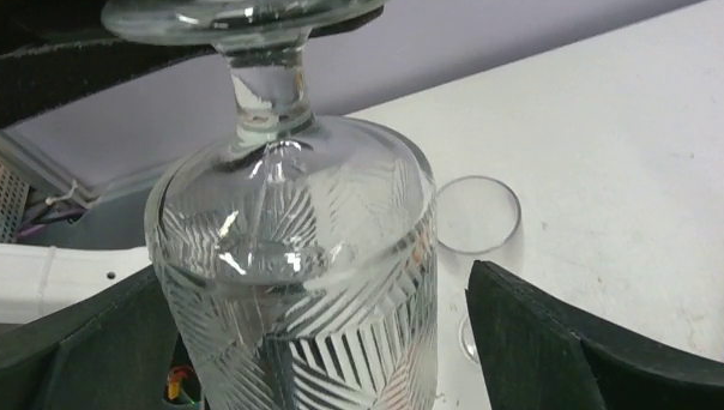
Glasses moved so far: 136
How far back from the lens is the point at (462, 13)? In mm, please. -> 599 millimetres
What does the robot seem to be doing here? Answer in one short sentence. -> It seems to be handling a patterned glass with a stem.
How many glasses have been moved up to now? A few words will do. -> 136 glasses
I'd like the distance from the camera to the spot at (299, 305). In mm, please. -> 98 millimetres
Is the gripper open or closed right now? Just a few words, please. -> Open, with its fingers apart
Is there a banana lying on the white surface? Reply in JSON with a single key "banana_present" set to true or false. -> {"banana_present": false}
